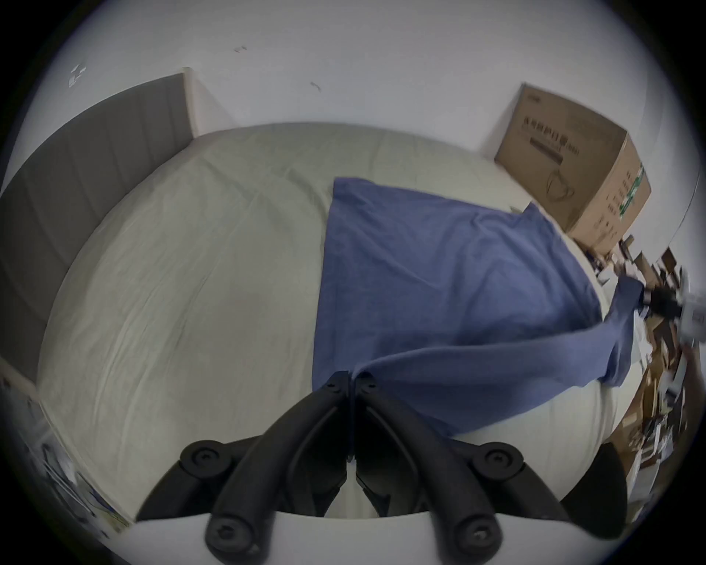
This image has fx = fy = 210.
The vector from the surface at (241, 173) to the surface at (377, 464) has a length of 51.0 cm.
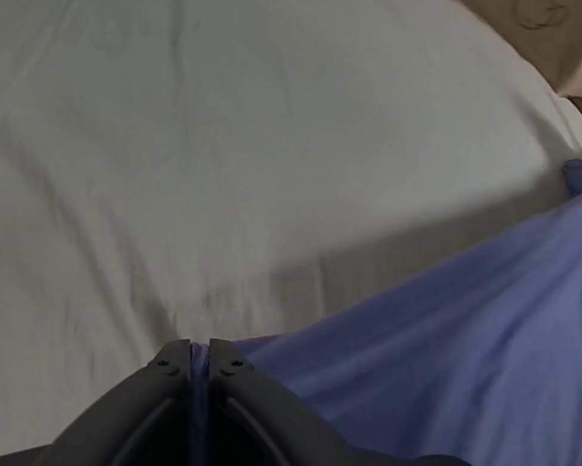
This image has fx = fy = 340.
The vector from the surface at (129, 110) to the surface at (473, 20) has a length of 72.0 cm.
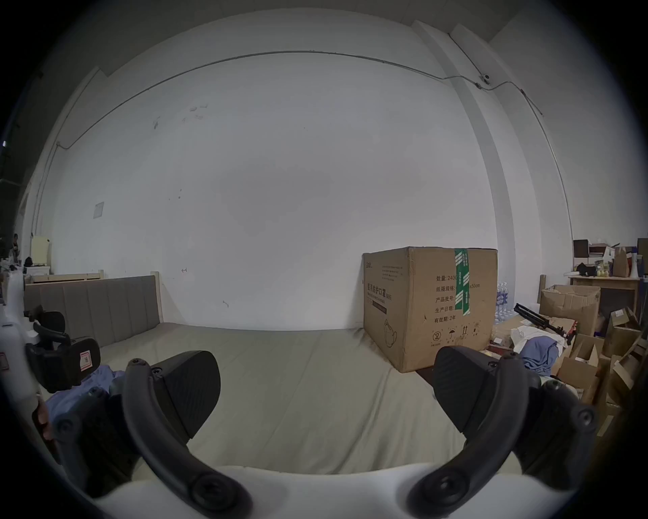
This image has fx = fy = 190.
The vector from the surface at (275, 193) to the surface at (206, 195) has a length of 51.9 cm.
